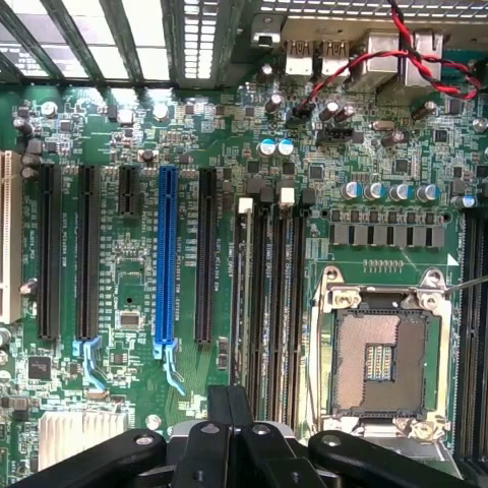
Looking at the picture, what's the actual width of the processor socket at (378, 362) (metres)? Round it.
I'd say 0.08 metres.
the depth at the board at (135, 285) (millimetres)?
It's 214 millimetres away.
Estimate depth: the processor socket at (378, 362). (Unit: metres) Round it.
It's roughly 0.22 metres from the lens.
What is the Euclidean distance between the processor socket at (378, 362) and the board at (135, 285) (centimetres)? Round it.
They're about 14 centimetres apart.
